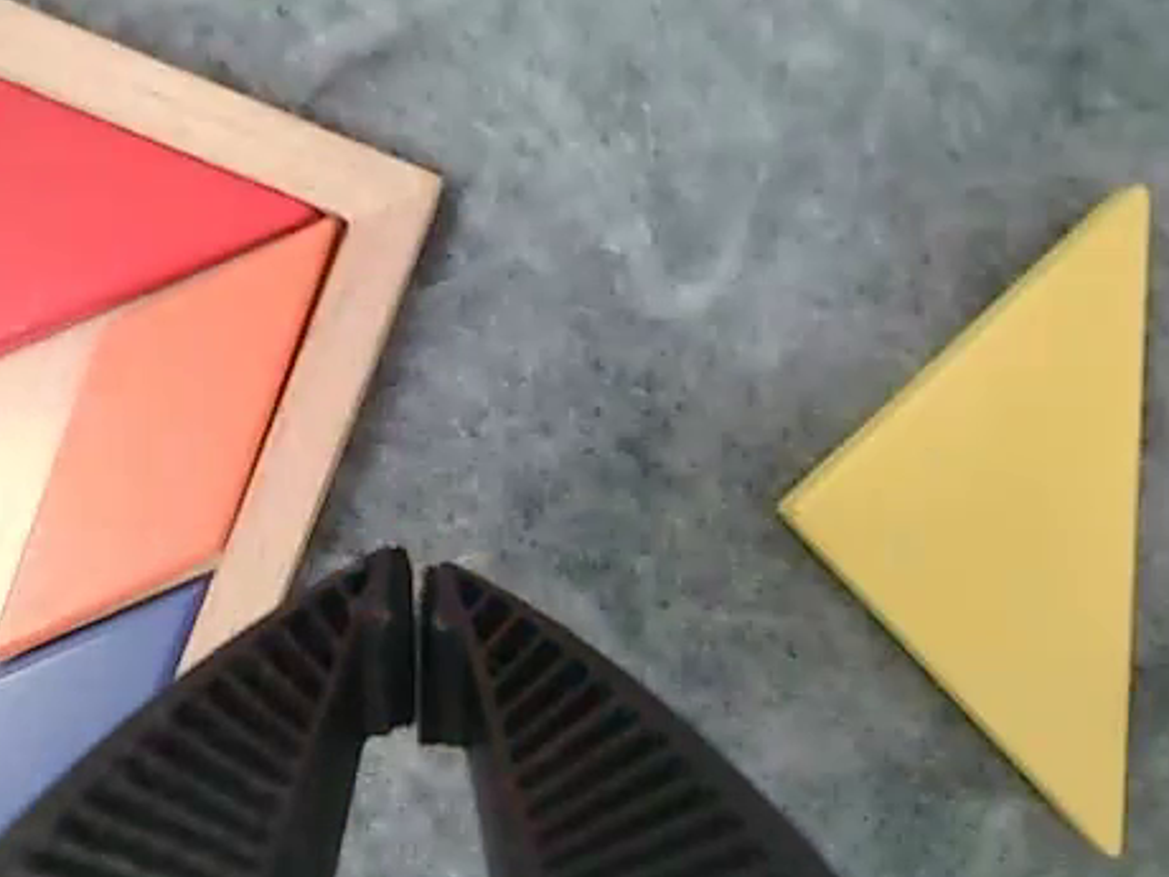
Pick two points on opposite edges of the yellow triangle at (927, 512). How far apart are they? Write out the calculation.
True size ≈ 5.1 cm
Opposite edges: (778, 507), (1136, 521)
Apparent size = √((1136 − 778)² + (521 − 507)²) = 358 px
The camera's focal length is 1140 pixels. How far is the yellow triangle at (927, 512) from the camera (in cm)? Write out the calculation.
Depth = focal length × true size / apparent size = 1140 × 5.1 / 358 = 16.2 cm
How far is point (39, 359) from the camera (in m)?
0.160
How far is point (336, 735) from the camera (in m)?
0.105
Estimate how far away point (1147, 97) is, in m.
0.170
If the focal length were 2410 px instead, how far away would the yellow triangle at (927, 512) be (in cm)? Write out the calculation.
Depth = focal length × true size / apparent size = 2410 × 5.1 / 358 = 34.3 cm
